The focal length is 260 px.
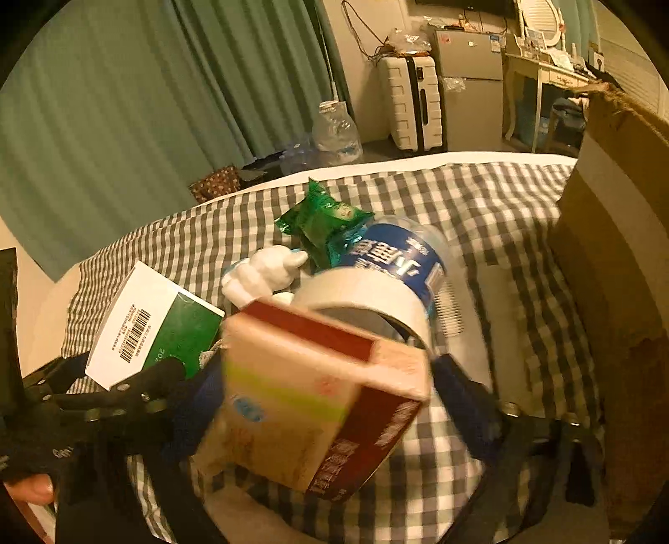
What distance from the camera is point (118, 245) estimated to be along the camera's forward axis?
36.2 centimetres

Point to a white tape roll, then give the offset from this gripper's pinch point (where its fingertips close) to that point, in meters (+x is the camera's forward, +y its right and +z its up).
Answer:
[368,297], offset (-0.012, 0.015, 0.029)

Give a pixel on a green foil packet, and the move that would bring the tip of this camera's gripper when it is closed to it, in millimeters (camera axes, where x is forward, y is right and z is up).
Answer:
(326,222), offset (67, -7, 81)

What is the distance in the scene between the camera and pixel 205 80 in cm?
124.7

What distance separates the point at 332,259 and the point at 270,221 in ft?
0.369

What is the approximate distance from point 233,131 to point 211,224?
177.8cm

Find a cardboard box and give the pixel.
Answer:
[606, 251]

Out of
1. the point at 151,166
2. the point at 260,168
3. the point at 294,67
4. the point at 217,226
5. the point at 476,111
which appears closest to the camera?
the point at 217,226

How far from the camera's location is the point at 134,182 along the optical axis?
2.647 feet

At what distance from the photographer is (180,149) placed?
118.2cm

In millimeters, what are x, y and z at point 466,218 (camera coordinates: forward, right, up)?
(204, 117, 55)

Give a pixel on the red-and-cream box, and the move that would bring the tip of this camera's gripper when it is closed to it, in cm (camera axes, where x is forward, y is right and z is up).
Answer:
(318, 398), offset (-4.8, -0.6, -0.3)

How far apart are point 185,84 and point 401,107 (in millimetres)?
1356

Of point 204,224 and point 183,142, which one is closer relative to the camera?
point 204,224

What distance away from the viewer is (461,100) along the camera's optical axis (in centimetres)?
103.3

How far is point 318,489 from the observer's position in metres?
0.099

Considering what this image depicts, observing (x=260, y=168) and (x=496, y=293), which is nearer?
(x=496, y=293)

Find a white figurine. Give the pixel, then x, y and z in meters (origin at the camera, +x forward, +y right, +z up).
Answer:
[268, 268], at (0.195, -0.051, 0.010)

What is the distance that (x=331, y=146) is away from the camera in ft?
4.026

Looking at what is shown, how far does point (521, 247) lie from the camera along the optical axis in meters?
0.175

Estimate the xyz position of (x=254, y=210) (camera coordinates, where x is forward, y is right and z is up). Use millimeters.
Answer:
(285, -92, 82)

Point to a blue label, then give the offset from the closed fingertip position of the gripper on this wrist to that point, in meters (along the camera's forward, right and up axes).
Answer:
(397, 255), offset (0.009, 0.034, 0.050)

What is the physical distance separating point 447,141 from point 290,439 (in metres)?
1.632
